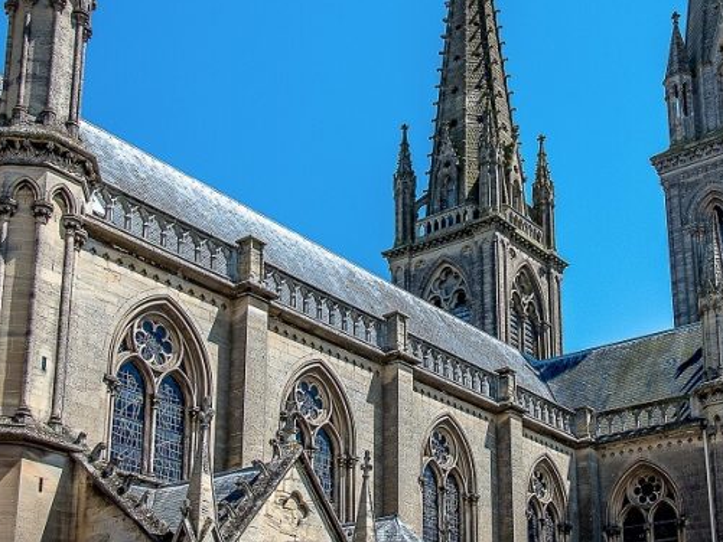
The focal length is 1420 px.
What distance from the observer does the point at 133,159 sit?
32.5 metres

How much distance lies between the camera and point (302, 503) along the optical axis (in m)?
23.6

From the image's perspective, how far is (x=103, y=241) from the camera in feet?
88.1

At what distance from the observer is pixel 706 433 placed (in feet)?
131

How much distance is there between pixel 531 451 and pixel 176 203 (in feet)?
44.8

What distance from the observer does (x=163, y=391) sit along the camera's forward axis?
1112 inches

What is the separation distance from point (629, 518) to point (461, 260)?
1652 cm

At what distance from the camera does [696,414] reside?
4056cm

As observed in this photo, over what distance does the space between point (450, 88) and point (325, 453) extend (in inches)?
1181

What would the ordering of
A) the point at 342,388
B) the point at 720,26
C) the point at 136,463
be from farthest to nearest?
the point at 720,26 → the point at 342,388 → the point at 136,463

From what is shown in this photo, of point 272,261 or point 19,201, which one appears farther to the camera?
point 272,261

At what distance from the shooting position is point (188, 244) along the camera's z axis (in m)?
29.0

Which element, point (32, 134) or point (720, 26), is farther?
point (720, 26)

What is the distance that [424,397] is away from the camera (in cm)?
3593

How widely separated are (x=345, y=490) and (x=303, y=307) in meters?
4.27

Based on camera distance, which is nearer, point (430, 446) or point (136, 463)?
point (136, 463)

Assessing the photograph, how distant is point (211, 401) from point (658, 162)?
110ft

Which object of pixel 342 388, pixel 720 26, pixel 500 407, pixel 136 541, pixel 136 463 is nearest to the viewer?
pixel 136 541

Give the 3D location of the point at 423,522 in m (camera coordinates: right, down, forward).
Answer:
(1.53, 6.14, 35.02)

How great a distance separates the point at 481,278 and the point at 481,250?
1236 mm

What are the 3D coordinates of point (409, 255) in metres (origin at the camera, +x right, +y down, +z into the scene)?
(1.93, -0.62, 57.18)

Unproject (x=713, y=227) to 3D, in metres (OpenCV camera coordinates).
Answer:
(13.99, -1.73, 55.57)

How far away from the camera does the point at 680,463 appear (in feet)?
133
